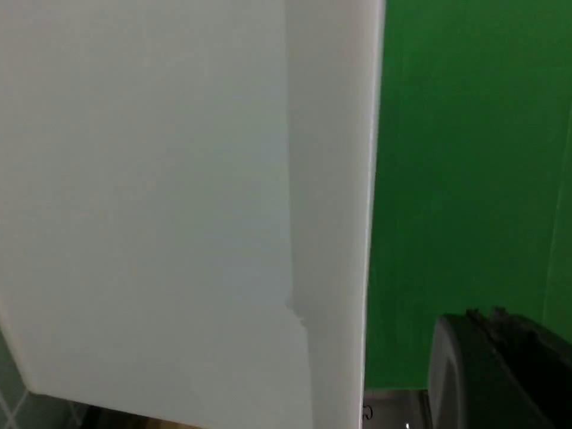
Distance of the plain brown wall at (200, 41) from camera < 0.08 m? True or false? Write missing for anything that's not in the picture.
missing
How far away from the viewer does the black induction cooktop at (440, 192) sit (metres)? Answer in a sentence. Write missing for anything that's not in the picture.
missing
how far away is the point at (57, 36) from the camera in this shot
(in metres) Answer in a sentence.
The camera is 0.137 m from the point at (57, 36).
